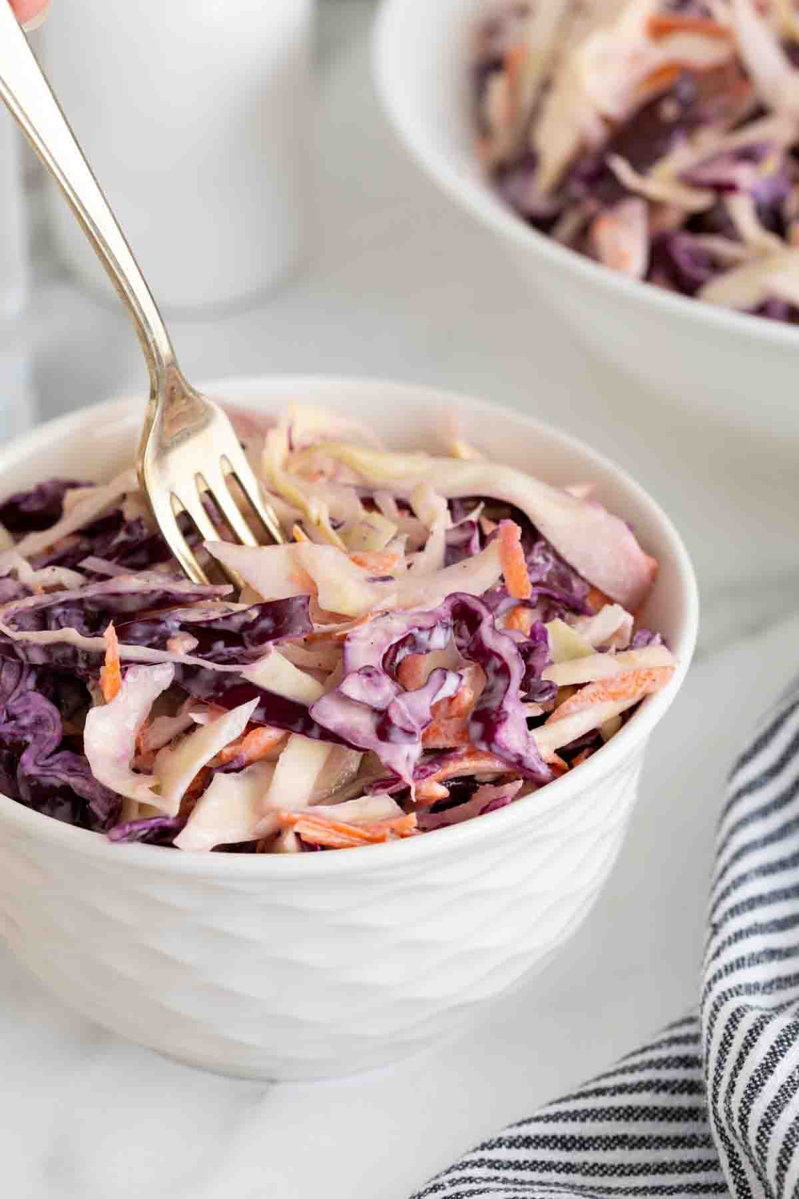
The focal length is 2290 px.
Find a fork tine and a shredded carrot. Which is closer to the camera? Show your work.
Fork tine: at (205, 524), depth ≈ 43.7 cm
Shredded carrot: at (344, 830), depth ≈ 38.4 cm
Comparison: 38.4 < 43.7
Closer: shredded carrot
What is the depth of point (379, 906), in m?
0.385
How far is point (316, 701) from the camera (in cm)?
39.9
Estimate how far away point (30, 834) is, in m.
0.379
